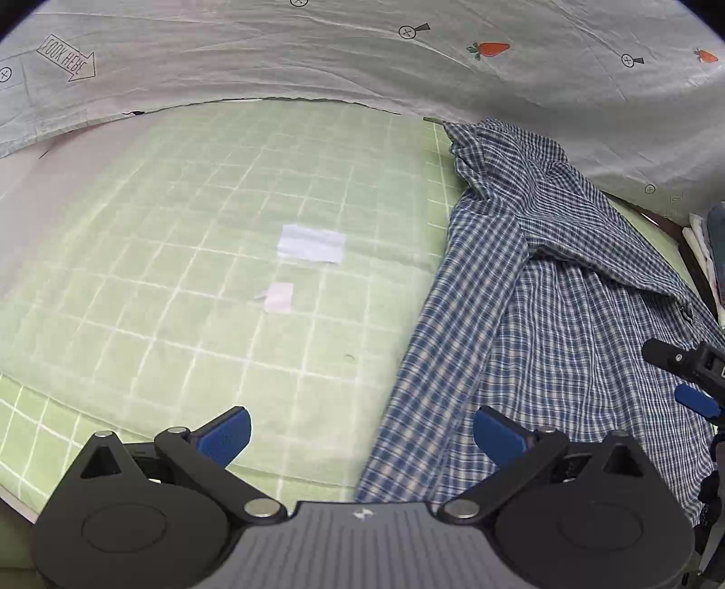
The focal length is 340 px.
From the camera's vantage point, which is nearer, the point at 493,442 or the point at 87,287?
the point at 493,442

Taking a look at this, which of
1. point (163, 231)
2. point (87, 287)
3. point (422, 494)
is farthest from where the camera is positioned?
point (163, 231)

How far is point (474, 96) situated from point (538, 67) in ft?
0.455

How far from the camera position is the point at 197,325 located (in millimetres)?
231

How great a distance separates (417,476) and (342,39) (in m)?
0.603

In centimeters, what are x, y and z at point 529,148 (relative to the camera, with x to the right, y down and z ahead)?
(30.0, -32.9, 49.8)

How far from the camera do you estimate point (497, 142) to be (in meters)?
0.425

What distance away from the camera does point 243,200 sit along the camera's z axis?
1.029ft

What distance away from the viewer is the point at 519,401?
0.246m

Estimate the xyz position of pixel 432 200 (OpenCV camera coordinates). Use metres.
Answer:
(0.080, -0.152, 0.373)

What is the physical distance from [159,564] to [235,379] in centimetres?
18.7

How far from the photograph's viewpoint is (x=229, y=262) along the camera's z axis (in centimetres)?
26.7

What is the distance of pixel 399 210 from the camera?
0.348 meters

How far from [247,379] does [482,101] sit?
1.926 ft

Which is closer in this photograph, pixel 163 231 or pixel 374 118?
pixel 163 231

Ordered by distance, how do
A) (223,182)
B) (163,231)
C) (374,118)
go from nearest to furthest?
(163,231) → (223,182) → (374,118)

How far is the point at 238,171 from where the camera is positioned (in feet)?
1.114

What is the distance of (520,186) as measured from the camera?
13.86 inches

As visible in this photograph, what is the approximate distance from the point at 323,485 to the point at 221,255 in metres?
0.204

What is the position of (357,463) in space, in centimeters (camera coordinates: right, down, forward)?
(-0.5, 8.6, 20.4)

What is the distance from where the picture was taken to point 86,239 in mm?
250

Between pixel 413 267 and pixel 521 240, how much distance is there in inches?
5.04

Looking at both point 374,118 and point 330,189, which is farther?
point 374,118
